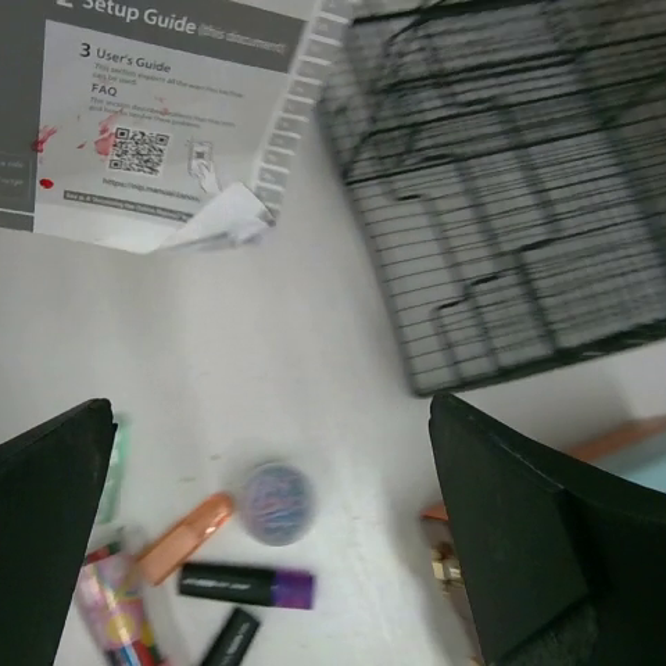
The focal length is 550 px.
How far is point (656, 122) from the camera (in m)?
0.55
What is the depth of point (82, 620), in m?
0.41
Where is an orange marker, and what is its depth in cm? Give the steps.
Pixel: (188, 536)
Edge pixels: (133, 583), (231, 495)
Apparent size = √((231 - 133)² + (583 - 495)²) = 132 px
True size ≈ 9.6 cm
Depth = focal length × true size / apparent size = 550 × 9.6 / 132 = 40.0 cm
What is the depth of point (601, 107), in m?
0.57
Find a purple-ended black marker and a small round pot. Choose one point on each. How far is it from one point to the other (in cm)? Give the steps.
Purple-ended black marker: pixel (247, 587), depth ≈ 41.7 cm
Small round pot: pixel (276, 504), depth ≈ 40.4 cm
Gap across the image ≈ 7.2 cm
Depth gap = 41.7 - 40.4 = 1.3 cm
Total distance = √(gap across the image² + depth gap²) = √(7.2² + 1.3²) = 7.3 cm
